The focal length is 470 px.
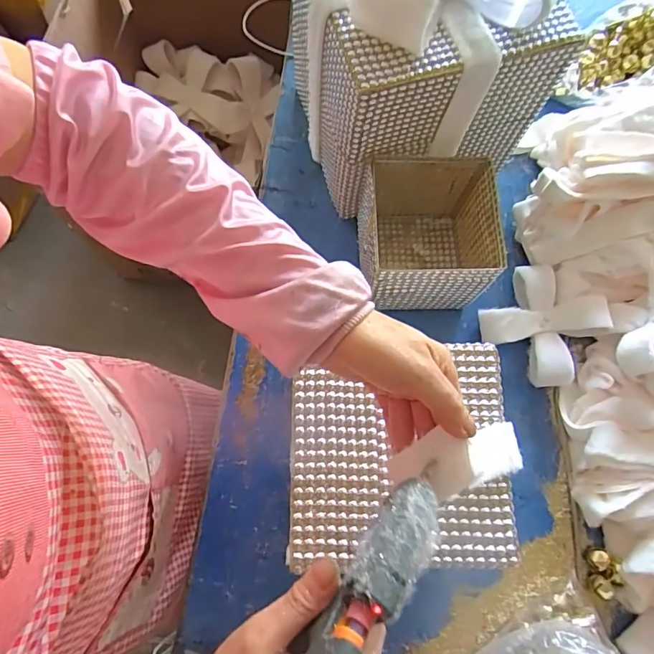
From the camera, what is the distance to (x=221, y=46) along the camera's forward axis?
1405 millimetres

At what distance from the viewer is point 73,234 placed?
4.789 ft

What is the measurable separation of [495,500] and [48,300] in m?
1.441

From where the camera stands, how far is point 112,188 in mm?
289

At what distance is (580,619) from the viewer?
57.5cm

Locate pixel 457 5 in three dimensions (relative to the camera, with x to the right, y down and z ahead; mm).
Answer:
(152, -375, 543)

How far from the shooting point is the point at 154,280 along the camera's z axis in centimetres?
143.8

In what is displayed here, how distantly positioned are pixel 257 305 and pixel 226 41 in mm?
1407

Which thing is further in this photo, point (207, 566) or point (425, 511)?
point (207, 566)

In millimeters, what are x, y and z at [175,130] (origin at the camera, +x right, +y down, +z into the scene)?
(-96, -124, 295)

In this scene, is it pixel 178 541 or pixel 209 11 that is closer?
pixel 178 541

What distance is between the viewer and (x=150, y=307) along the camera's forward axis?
4.705ft

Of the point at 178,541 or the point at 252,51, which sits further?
the point at 252,51

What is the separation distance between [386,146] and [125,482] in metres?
0.489

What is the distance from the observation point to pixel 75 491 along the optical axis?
31.9 cm

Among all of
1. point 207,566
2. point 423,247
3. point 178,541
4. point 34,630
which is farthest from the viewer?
point 423,247

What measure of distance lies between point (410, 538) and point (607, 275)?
1.993 feet

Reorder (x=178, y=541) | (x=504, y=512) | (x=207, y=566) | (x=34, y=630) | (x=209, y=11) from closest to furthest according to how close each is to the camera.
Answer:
(x=34, y=630)
(x=504, y=512)
(x=207, y=566)
(x=178, y=541)
(x=209, y=11)

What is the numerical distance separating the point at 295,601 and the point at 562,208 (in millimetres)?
653

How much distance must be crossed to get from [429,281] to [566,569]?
16.66 inches

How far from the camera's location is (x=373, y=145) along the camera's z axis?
0.584 m

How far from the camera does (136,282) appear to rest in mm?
1441

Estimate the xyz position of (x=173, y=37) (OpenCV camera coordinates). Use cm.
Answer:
(-46.7, -87.9, 141.6)
